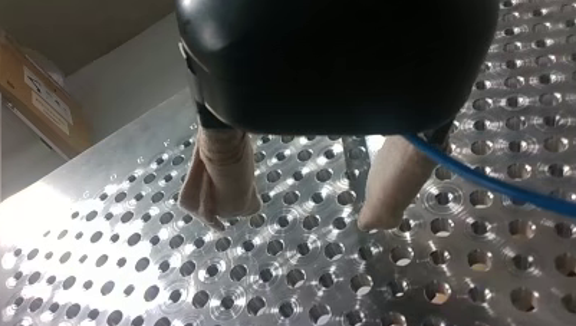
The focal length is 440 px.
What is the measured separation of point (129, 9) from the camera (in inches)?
88.06

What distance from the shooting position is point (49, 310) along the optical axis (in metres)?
0.22

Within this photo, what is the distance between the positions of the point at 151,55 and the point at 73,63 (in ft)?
1.52

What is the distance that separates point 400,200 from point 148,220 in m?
0.15

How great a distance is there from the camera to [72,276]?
0.761ft

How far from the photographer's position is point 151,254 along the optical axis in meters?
0.22

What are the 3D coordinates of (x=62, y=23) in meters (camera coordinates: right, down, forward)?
(-1.062, -0.656, 2.086)

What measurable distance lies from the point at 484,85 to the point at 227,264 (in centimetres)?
15.4

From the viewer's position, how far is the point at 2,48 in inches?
55.52

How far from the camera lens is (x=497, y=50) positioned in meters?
0.23

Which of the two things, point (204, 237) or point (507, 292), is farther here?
point (204, 237)

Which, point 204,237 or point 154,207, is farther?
point 154,207

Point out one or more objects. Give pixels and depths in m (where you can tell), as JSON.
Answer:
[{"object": "blue cable", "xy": [497, 185]}, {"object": "thin post", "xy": [355, 160], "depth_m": 0.217}]

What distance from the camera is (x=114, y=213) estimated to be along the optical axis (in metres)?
0.26

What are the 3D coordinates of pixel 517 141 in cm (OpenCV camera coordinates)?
(10.0, -0.9, 19.1)

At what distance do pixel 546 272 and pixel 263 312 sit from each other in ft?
0.35

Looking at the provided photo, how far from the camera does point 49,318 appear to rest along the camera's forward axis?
217mm

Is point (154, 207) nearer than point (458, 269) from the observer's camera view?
No
